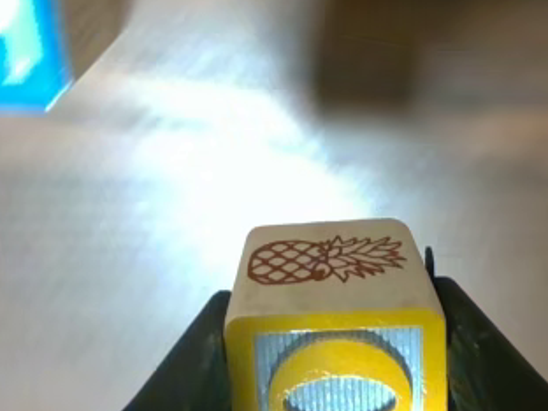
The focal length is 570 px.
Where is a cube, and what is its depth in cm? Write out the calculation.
Position in the image: (334, 327)
Edge pixels: (225, 330), (445, 330)
Size in the image = 445 - 225 = 220 px
Real size ≈ 3.0 cm
Depth = focal length × real size / size in the image = 570 × 3.0 / 220 = 7.8 cm
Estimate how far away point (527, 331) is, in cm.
15.9
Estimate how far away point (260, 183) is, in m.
0.137
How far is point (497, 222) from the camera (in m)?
0.142
